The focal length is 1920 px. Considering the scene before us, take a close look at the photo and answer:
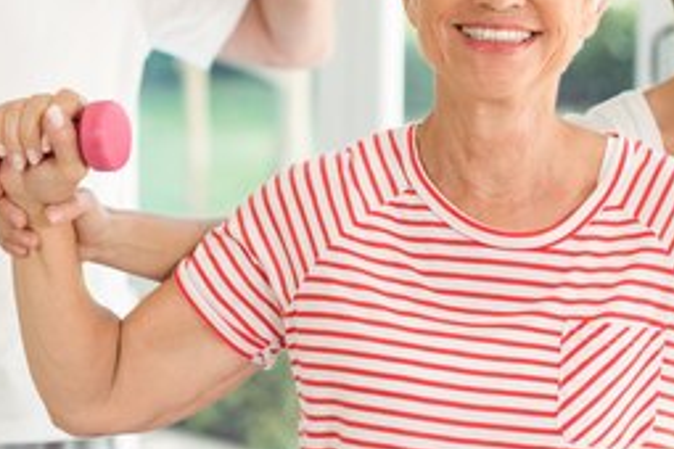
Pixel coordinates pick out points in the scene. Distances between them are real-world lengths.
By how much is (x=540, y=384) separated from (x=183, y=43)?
1.13 m

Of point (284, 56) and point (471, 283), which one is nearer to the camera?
point (471, 283)

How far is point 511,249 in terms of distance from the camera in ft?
5.03

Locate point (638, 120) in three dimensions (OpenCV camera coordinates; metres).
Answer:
(0.29, -0.10, 1.83)

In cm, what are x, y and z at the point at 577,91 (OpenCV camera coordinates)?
(49, -27, 393)

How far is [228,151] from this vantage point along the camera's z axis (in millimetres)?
5063

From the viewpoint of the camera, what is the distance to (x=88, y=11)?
2.38 metres

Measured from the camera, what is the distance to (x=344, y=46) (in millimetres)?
3571

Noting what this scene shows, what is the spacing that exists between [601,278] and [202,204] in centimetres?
378

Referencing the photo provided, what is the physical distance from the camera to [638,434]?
4.99ft

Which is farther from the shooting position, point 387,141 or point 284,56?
point 284,56

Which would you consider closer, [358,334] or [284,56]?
[358,334]

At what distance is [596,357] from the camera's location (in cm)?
150

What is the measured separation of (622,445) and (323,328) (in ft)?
0.84

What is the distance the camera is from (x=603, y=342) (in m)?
1.52

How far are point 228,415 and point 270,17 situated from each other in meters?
2.30

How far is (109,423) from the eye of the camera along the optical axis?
5.41 ft

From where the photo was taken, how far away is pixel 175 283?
165 centimetres

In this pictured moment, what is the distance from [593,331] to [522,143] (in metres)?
0.17

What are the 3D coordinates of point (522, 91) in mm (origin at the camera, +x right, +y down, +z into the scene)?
(151, -109, 1562)

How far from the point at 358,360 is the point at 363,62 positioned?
80.4 inches
